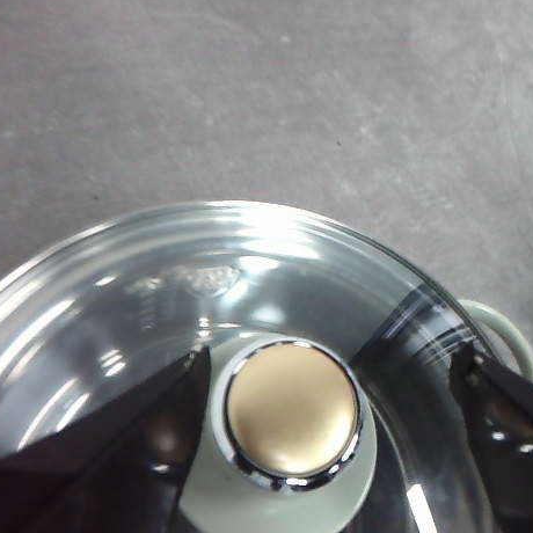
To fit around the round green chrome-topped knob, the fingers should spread 1.5 in.
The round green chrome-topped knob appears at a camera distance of 6.0 in.
